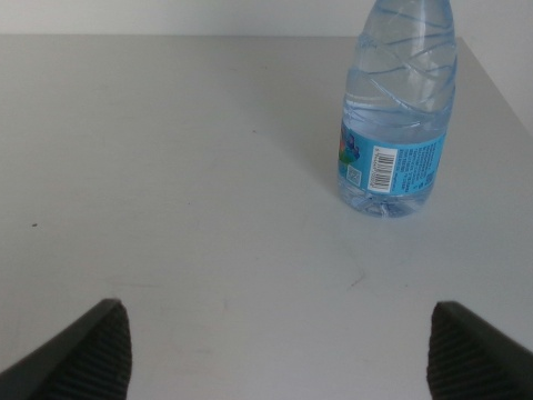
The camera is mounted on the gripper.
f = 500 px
From this vantage point, how far off is the bottle at (x=398, y=106)?
roughly 29.3 cm
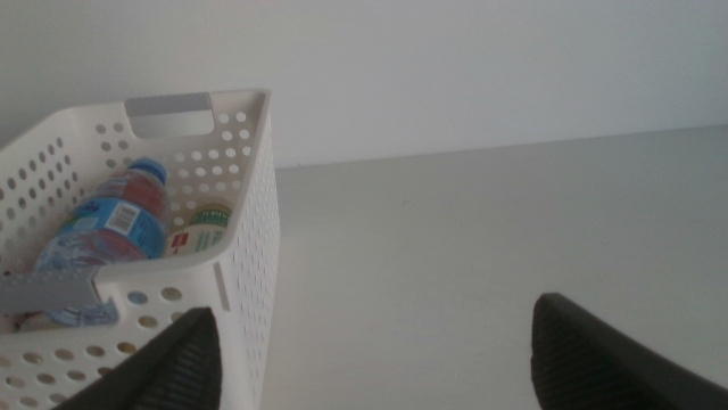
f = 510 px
From this vantage point, how far off is the dustbin at (x=246, y=216)?
roughly 28.8 cm
